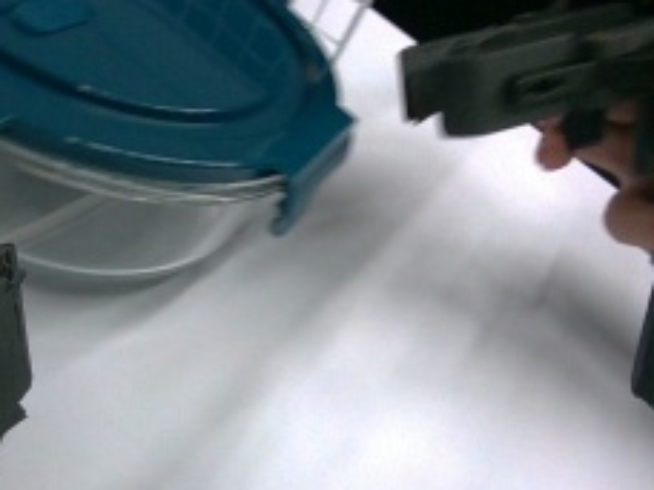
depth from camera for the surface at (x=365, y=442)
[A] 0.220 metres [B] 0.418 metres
[A] 0.220 metres
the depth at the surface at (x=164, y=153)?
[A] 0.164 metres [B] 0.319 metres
[A] 0.164 metres
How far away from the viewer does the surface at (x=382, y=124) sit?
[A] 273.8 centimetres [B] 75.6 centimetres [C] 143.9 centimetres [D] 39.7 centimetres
[D] 39.7 centimetres
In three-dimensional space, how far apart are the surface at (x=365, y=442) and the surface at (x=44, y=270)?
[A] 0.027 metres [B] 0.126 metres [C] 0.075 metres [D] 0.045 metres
[B] 0.126 metres
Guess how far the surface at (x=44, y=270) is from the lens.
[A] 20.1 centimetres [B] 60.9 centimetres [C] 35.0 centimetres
[A] 20.1 centimetres
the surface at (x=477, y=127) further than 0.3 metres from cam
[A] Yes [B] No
[B] No
